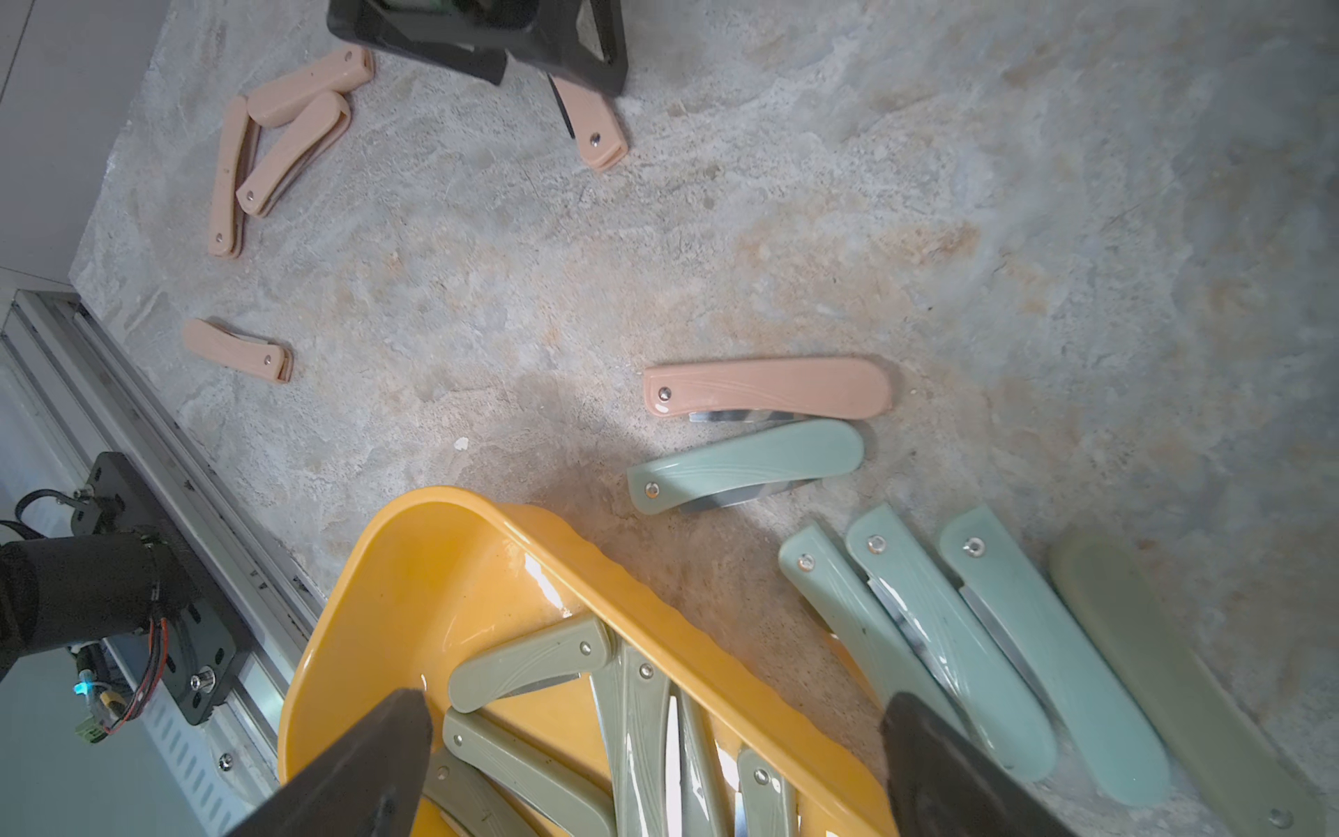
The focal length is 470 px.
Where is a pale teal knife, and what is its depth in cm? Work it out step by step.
Location: (747, 464)
Opposite edges: (631, 498), (861, 436)
Size in the image = √((861 - 631)² + (498 - 436)²) = 238 px
Actual size ≈ 9.9 cm
Depth = focal length × actual size / size in the image = 470 × 9.9 / 238 = 19.6 cm
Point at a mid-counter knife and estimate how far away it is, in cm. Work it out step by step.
Location: (768, 388)
Opposite edges: (643, 389), (893, 388)
Size in the image = √((893 - 643)² + (389 - 388)²) = 250 px
Actual size ≈ 10.2 cm
Depth = focal length × actual size / size in the image = 470 × 10.2 / 250 = 19.2 cm
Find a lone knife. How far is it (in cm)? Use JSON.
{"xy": [236, 351], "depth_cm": 31.5}
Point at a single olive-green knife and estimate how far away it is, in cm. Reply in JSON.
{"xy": [1188, 689], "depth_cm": 14.7}
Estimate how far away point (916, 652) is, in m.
0.175
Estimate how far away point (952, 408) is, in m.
0.178
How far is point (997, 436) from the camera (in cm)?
17.3
